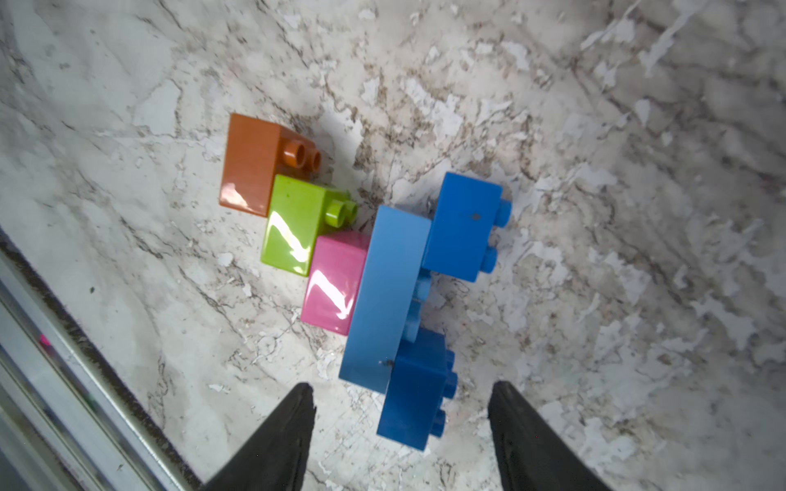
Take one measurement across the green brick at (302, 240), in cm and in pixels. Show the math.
Physical size ≈ 3.2 cm
Edge pixels: (294, 273), (318, 185)
Apparent size = √((318 - 294)² + (273 - 185)²) = 91 px
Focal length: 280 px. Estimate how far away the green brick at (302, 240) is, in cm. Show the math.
Depth = focal length · physical size / apparent size = 280 · 3.2 / 91 = 9.8 cm
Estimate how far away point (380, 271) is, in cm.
9.4
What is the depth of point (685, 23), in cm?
10.3
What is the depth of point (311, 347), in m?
0.14
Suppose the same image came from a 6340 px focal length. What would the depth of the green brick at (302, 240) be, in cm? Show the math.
Depth = focal length · physical size / apparent size = 6340 · 3.2 / 91 = 222.9 cm
